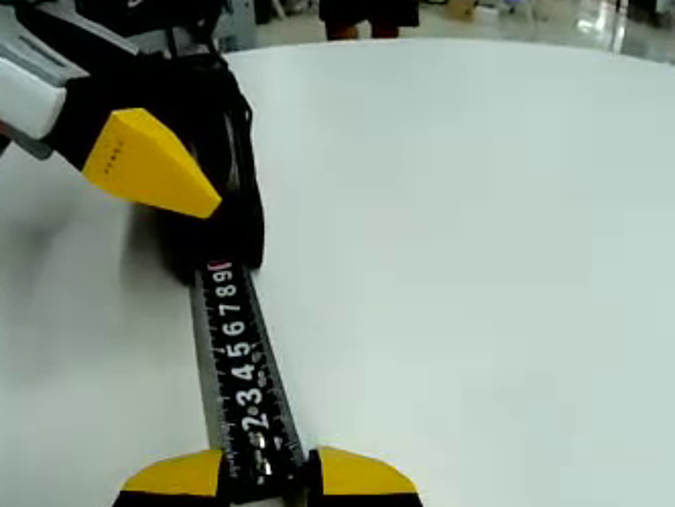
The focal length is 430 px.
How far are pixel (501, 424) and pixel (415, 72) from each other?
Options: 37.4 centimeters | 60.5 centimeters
37.4 centimeters

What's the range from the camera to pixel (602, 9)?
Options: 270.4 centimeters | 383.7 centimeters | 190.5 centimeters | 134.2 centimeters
383.7 centimeters

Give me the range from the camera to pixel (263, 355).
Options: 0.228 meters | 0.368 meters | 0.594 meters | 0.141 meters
0.141 meters

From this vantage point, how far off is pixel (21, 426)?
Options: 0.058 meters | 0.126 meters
0.126 meters

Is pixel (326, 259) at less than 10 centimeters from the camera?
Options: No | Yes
No

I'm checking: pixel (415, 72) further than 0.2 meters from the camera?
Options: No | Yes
Yes

